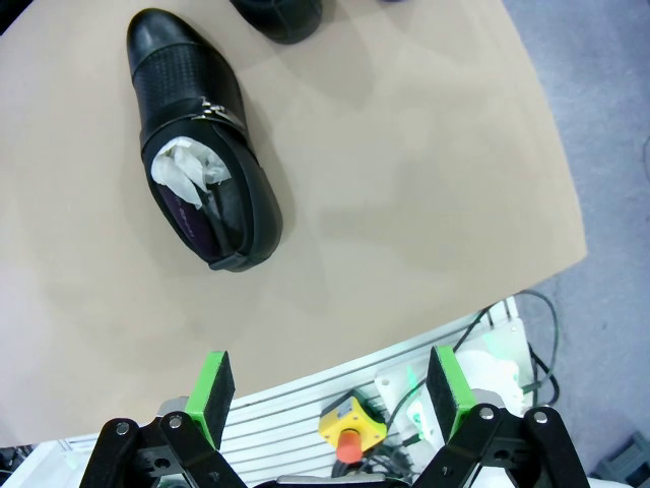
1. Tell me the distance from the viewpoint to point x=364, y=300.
36.7 cm
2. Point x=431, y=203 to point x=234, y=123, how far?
19.2 cm
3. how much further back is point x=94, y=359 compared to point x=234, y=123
14.4 cm
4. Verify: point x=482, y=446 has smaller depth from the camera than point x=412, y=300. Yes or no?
yes
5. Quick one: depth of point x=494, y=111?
31.1 cm
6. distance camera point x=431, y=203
33.8 cm
